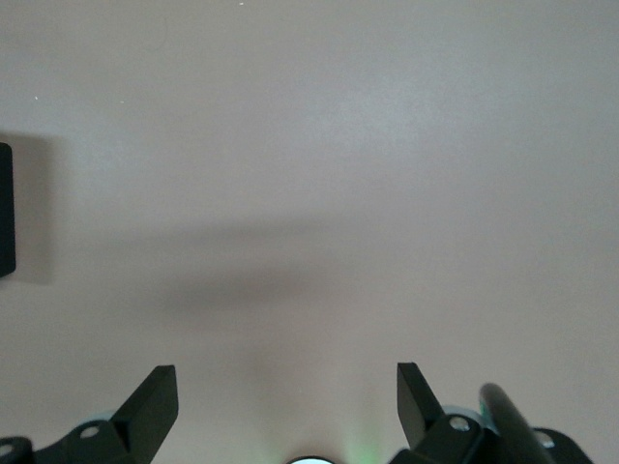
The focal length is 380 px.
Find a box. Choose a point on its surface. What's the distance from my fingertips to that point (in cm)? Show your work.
Where the fingertips would meet: pixel (287, 369), depth ≈ 16.4 cm
Box: pixel (5, 207), depth ≈ 61.3 cm
Forward = object depth − fingertip depth = 61.3 − 16.4 = 44.9 cm
Right of the fingertips ≈ -49.6 cm
Down from the fingertips ≈ -10.3 cm
Straight-line distance = √(forward² + right² + down²) = √(44.9² + (-49.6)² + (-10.3)²) = 67.7 cm
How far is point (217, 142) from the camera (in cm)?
60.2
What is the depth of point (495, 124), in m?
0.575
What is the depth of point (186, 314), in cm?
65.9
